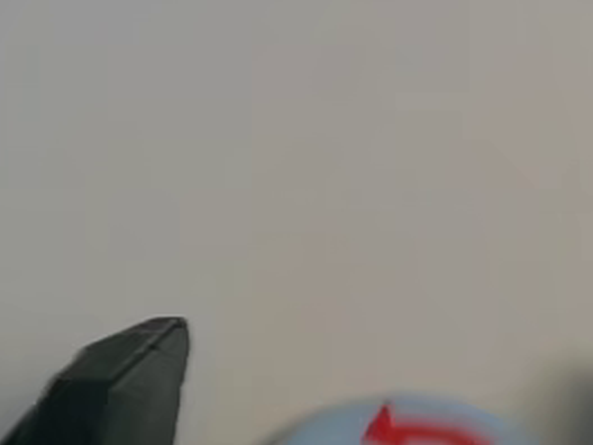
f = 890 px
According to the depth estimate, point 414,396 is 14.2 cm from the camera.
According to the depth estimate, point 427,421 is 13.6 cm from the camera.
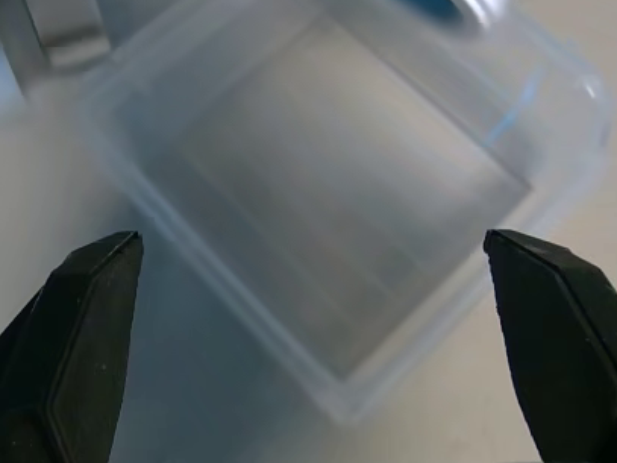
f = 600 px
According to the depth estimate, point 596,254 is 19.1 cm from the camera.
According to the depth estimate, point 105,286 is 10.1 cm from the camera.
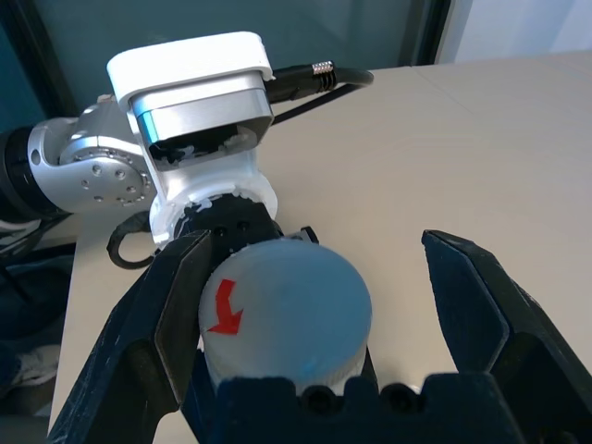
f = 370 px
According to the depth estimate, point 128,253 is 37.4 cm from the camera.
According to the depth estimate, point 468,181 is 48.1 cm from the camera.
